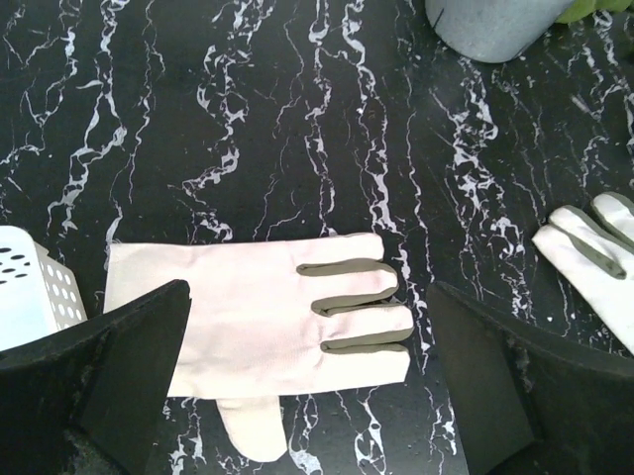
(1) What's the spacing between the jaw tips and the basket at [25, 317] (cm)?
Solution: roughly 27.4 cm
(2) Along the approach vector, what's the offset from the TCP to the glove at [282, 324] (cm)?
Solution: It's 7.6 cm.
(3) Give the horizontal offset in the image from the fingertips to the glove at [282, 324]. Report lengths in cm.
Solution: It's 2.2 cm to the left.
